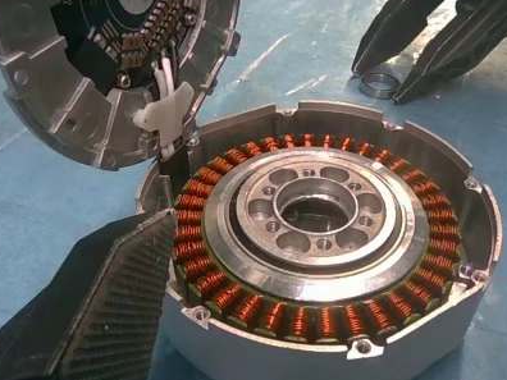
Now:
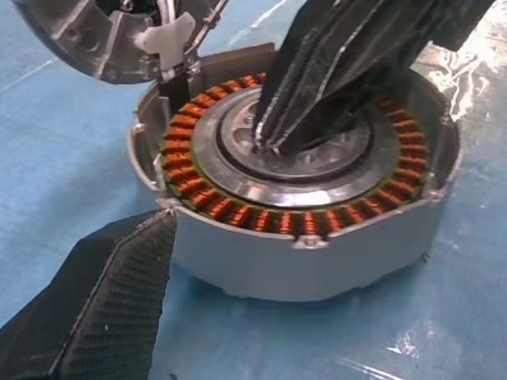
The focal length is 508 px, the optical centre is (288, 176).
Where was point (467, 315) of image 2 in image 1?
out of view
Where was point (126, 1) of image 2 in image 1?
[123, 78]
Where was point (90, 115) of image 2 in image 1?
[76, 188]
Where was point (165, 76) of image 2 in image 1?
[165, 152]
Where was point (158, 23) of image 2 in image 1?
[156, 97]
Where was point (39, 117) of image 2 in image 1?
[19, 192]
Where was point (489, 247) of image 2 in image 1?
out of view
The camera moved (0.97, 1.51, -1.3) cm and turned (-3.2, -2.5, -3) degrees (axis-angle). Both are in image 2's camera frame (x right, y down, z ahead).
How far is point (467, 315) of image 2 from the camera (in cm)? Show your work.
Match in image 1: out of view, so can't triangulate
Depth ≈ 14.4 cm
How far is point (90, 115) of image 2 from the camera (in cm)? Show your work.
Match in image 1: (76, 188)
Lens distortion: small
With the camera's turn undone = (76, 188) rotated by (3.2, 2.5, 3) degrees = (102, 149)
Disparity in y = 149 - 115 = 34 px
Pixels from centre = 149 - 176 = -27 px
Depth = (focal length * move down - pixels from centre * move ahead) / disparity = (508 * 1.51 - (-27) * (-1.3)) / 34 = (767.08 - 35.1) / 34 = 731.98 / 34 = 21.5 cm
